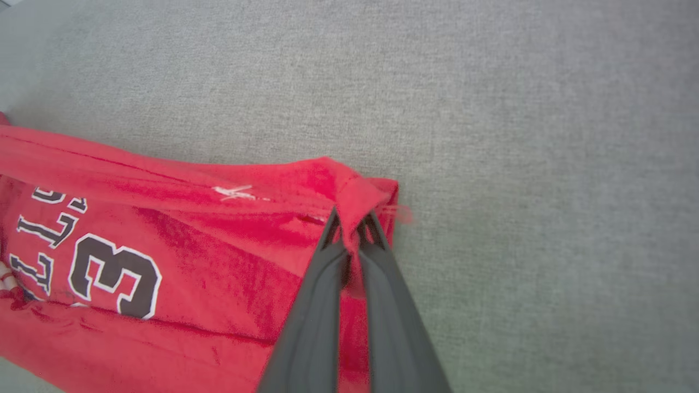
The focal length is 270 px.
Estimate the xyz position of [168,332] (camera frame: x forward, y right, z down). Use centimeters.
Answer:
(15.0, -10.4, 8.0)

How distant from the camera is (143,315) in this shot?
0.524 feet

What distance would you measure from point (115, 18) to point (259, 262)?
30.4 centimetres

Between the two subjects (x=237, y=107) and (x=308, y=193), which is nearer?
(x=308, y=193)

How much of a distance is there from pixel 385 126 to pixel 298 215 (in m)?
0.071

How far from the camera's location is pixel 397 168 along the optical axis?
147mm

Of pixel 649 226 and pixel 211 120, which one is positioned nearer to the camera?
pixel 649 226

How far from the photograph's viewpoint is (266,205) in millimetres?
148

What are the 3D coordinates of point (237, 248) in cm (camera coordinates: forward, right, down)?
(15.6, -6.5, 3.2)

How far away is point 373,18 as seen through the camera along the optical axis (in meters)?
0.179

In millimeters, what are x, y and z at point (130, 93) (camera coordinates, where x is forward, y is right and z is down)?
(212, -179, -82)

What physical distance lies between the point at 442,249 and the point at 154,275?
6.74 inches

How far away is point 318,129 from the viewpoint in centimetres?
16.4

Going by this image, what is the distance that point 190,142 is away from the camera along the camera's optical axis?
0.183 meters

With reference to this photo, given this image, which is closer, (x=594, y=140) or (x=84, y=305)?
(x=594, y=140)

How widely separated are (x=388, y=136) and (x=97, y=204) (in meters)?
0.206

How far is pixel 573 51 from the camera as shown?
14.5cm

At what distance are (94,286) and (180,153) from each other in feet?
0.347

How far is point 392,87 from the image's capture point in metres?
0.161

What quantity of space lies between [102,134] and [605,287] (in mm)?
339

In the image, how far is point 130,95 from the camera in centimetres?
21.2
